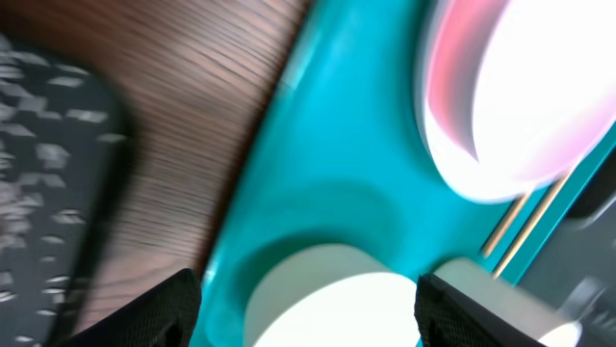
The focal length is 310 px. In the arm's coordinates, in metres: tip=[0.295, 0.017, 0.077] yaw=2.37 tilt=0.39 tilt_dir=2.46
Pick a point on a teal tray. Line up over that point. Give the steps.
Teal tray: pixel (343, 184)
Spot straight below the gripper: (250, 183)
Offset right in the image ≈ 0.058 m
Offset up in the image ≈ -0.015 m
Image right, in the arm's axes = (cos(yaw), sin(yaw)) = (cos(2.37), sin(2.37)) = (-0.717, 0.697)
Image up, in the arm's axes = (-sin(yaw), cos(yaw)) = (-0.697, -0.717)
Move = offset right · image right + offset up · image up = 0.058 · (-0.717, 0.697) + (-0.015) · (-0.697, -0.717) = (-0.031, 0.051) m
New position = tip + move = (0.295, 0.017) + (-0.031, 0.051) = (0.264, 0.068) m
Length of the move = √((-0.031)² + 0.051²) = 0.060 m
Lined up already (within 0.02 m)? 0.060 ≥ 0.02, so no
